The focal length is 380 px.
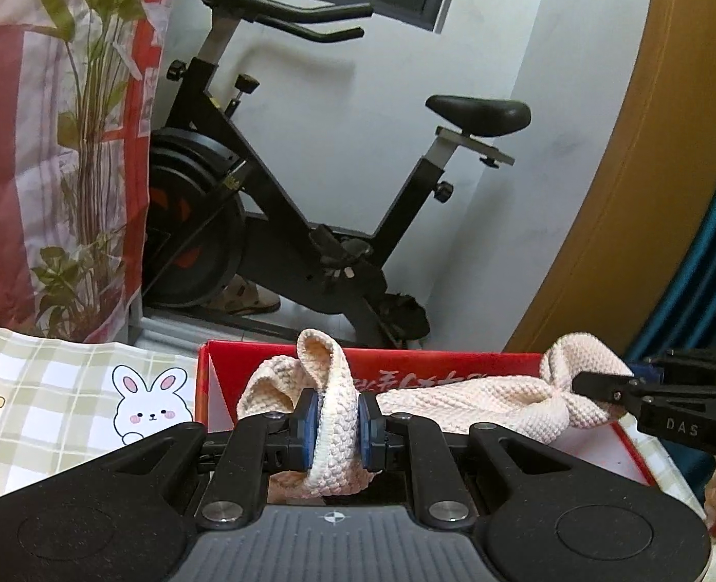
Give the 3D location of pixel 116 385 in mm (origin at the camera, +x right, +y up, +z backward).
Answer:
(-220, -85, -295)

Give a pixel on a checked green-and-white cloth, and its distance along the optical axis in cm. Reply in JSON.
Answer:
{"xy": [48, 406], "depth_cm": 24.3}

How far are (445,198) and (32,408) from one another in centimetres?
89.7

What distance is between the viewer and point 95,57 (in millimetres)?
405

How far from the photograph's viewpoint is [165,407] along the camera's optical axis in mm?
297

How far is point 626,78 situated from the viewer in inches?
21.04

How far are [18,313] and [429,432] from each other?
598mm

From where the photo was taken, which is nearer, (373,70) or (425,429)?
(425,429)

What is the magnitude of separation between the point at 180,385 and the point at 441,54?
1107mm

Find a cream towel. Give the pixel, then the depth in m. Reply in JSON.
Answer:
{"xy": [471, 402], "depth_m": 0.202}

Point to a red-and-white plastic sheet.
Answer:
(7,113)

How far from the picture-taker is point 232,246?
0.95m

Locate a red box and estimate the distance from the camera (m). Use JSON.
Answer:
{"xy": [393, 365], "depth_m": 0.252}

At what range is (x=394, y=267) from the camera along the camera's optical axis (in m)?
1.35

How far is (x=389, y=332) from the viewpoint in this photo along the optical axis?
119.3cm

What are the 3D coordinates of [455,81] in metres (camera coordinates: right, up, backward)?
(0.300, 0.633, -1.015)

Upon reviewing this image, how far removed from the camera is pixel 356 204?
119.7 centimetres

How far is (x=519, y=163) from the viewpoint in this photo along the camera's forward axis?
0.95 meters

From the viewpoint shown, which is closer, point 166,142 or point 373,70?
point 166,142

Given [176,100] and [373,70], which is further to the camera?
[373,70]

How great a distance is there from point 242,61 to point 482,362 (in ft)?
3.56

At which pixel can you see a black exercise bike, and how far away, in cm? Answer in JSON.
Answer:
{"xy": [290, 216], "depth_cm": 92.3}
